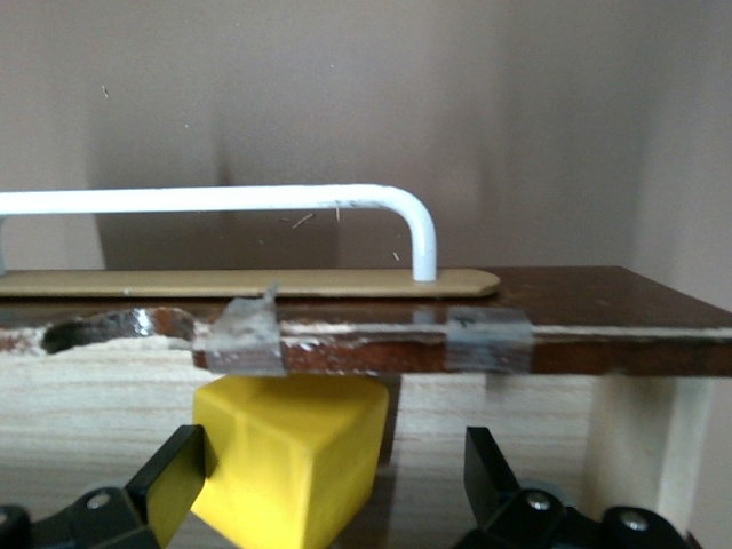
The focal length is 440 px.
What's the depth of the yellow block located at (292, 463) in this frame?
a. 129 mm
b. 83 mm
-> a
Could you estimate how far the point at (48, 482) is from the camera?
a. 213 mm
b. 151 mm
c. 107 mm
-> a
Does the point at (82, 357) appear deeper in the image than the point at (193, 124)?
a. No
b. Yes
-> a
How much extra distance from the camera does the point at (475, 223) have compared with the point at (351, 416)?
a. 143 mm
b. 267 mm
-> a
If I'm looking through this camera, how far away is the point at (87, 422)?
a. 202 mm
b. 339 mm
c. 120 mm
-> a
